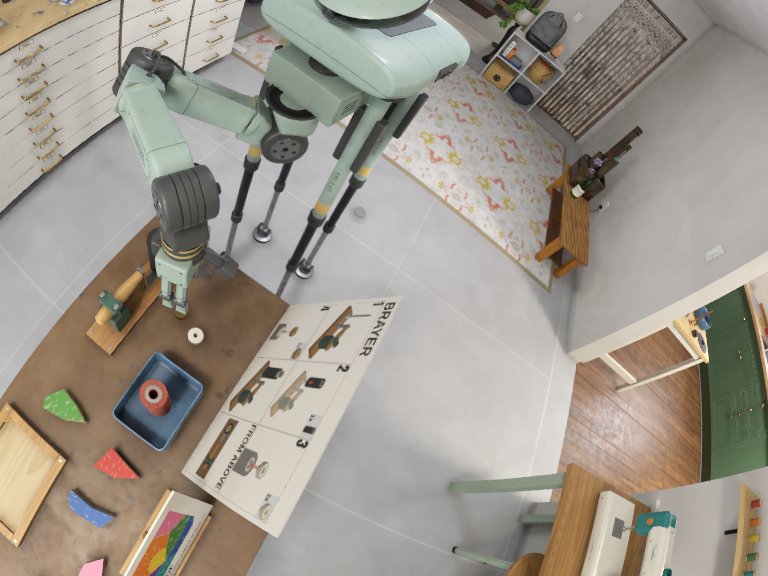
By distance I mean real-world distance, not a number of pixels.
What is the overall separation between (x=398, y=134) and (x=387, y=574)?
5.637 feet

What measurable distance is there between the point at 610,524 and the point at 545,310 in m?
1.730

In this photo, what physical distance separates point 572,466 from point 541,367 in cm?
126.1

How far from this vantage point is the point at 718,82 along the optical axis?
2.134m

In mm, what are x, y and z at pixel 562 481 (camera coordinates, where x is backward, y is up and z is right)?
(-1135, -664, 613)

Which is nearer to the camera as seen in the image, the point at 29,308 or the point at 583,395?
the point at 29,308

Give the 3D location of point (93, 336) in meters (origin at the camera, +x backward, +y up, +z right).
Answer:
(-0.605, -0.093, -0.558)

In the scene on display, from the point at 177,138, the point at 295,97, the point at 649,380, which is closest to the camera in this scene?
the point at 177,138

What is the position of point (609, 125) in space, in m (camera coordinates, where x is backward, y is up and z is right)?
(-3.833, 1.925, 2.671)

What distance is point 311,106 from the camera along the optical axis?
75.3cm

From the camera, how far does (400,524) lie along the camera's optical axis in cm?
151.7

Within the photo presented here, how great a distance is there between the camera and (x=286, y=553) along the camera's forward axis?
49.87 inches

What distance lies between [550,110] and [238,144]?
4.192m

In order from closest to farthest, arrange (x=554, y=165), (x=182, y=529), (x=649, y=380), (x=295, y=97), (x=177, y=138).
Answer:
(x=177, y=138) → (x=182, y=529) → (x=295, y=97) → (x=649, y=380) → (x=554, y=165)

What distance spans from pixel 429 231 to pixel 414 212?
5.96 inches

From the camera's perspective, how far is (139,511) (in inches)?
20.69

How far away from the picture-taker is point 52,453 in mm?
475

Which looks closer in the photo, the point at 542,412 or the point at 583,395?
the point at 542,412

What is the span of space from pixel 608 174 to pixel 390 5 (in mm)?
3561

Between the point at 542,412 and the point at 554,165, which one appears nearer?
the point at 542,412

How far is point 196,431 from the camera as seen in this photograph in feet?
2.109

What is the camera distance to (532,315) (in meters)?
2.480

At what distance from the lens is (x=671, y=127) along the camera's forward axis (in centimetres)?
259.5
